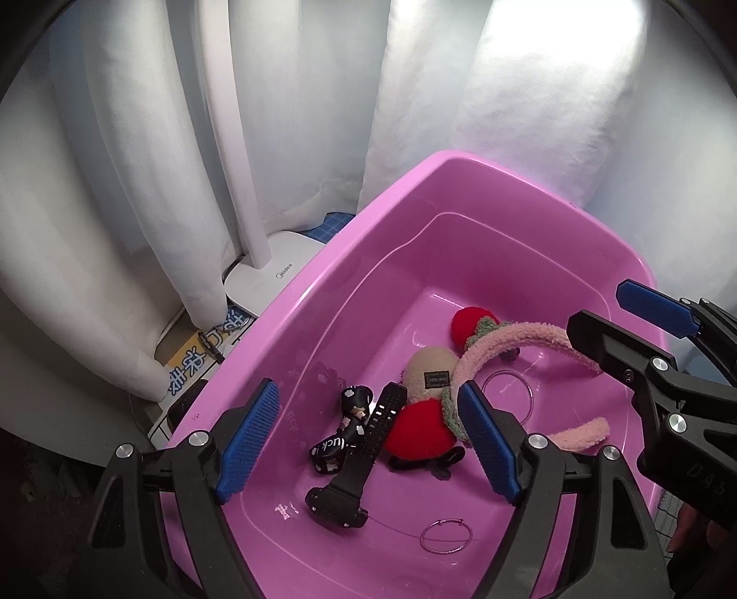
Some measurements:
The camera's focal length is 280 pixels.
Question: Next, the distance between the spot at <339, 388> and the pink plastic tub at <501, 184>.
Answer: 23.4 centimetres

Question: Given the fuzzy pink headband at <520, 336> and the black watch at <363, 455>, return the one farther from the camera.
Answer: The fuzzy pink headband

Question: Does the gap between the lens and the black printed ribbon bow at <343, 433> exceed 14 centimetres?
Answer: Yes

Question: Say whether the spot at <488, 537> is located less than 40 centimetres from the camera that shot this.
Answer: Yes

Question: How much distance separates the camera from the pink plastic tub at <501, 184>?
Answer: 22.0 centimetres

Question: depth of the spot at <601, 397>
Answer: 17.6 centimetres

